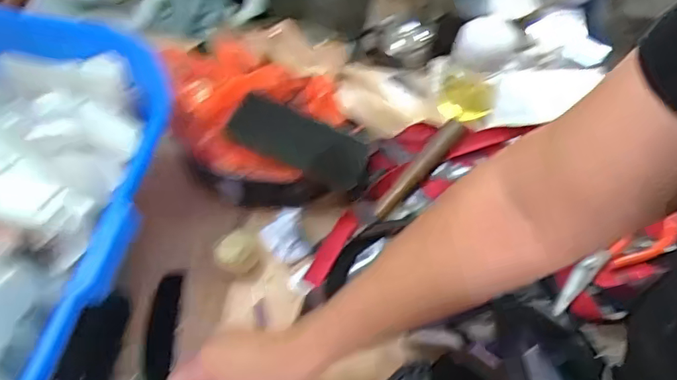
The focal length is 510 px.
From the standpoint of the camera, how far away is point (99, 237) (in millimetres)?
439

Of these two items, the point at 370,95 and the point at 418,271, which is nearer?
the point at 418,271

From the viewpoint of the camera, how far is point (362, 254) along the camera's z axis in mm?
556

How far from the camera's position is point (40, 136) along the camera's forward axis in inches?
18.77

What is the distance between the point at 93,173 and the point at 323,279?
0.257 meters

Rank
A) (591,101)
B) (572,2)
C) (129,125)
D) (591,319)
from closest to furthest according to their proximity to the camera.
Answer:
(591,101) < (591,319) < (129,125) < (572,2)

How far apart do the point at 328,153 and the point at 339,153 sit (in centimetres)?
1.4

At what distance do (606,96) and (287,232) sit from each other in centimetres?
37.6

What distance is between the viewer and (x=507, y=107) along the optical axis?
66.2 cm

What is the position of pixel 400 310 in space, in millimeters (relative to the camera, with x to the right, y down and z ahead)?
(49, 95, 398)

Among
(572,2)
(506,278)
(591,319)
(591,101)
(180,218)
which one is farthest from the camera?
(572,2)

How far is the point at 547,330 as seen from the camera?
486mm

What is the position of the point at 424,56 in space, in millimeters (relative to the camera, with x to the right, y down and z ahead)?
(174, -269, 1024)

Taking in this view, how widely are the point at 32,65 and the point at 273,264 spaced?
0.350m

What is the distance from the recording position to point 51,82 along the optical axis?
576mm

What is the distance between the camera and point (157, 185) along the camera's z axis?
0.594 meters

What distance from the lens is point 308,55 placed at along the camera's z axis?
2.183 feet

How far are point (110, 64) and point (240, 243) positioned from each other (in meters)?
0.249

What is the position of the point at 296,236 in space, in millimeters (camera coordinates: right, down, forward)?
(-49, 55, 595)

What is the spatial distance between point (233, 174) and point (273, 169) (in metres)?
0.046

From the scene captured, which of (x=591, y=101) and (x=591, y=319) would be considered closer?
(x=591, y=101)

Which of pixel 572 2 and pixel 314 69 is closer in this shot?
pixel 314 69

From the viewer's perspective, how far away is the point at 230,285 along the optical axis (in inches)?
22.62
